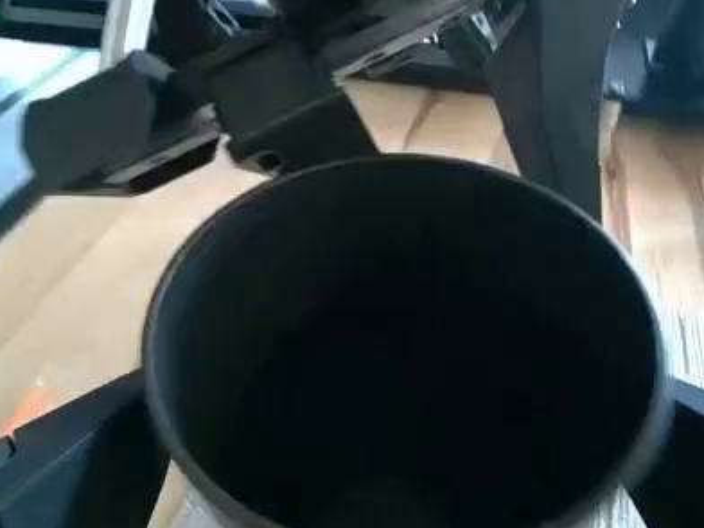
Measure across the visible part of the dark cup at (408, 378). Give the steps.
Physical size: about 7.2 cm
Endpoints: (148, 378), (661, 378)
Size in pixels = 661 - 148 = 513 px
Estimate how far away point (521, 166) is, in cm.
15.5
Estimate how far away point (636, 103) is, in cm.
37.6
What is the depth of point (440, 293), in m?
0.122
